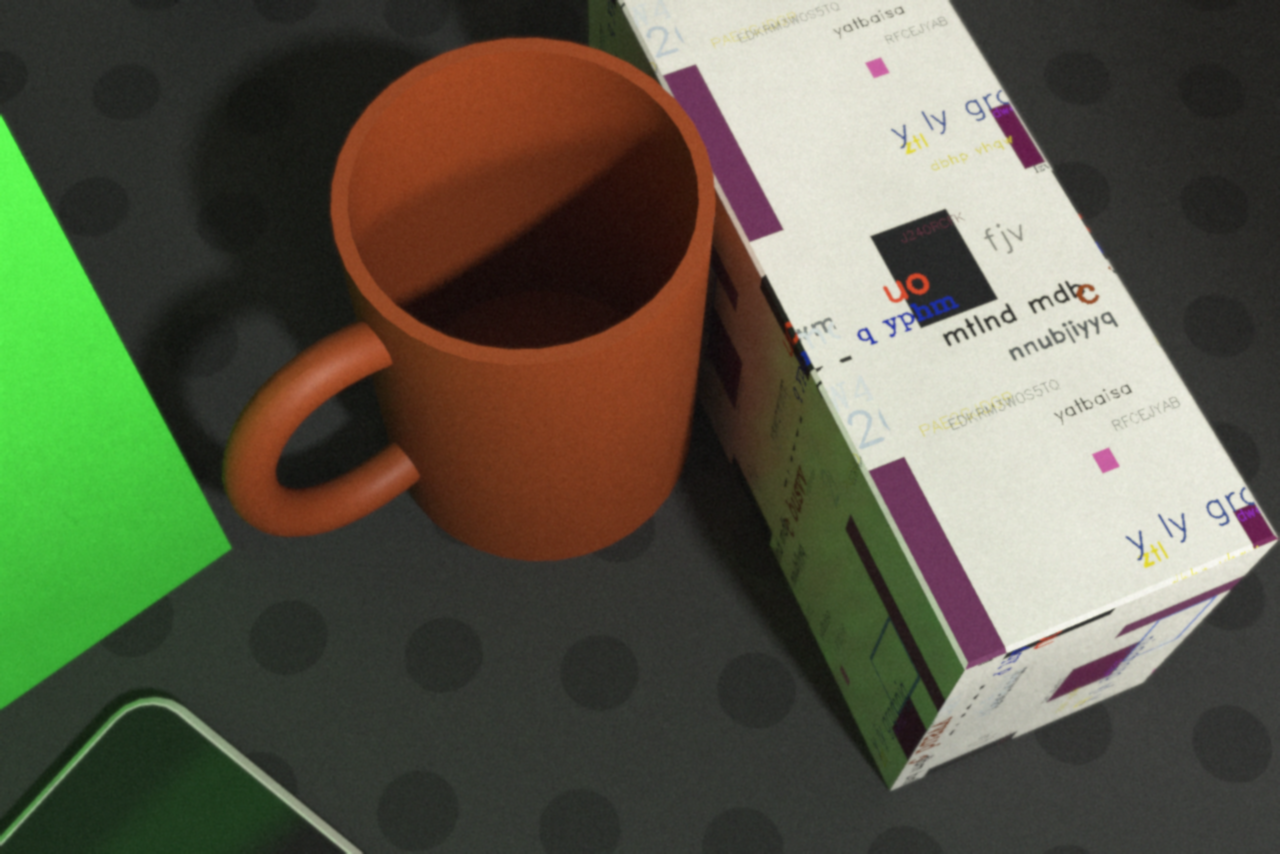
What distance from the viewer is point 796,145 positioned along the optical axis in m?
0.34

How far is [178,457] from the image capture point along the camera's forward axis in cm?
34.5

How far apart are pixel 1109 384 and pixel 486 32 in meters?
0.21

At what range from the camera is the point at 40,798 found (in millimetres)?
359

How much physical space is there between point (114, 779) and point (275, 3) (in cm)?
20.4

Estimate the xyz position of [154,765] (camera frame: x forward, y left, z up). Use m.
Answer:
(0.362, 0.100, -0.069)

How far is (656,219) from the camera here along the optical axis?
363mm

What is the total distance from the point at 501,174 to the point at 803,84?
0.223ft

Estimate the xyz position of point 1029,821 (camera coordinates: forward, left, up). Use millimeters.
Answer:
(368, -81, -82)

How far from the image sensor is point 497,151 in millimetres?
361

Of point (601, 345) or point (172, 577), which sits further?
point (172, 577)

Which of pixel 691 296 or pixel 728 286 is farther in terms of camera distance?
pixel 728 286

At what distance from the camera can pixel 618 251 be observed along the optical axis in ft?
1.27

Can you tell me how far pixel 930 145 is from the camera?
335 millimetres

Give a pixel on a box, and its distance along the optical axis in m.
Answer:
[934,376], 0.315 m

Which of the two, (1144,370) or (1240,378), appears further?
(1240,378)

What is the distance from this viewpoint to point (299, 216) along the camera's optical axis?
0.43 metres

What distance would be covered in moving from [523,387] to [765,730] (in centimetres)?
10.7
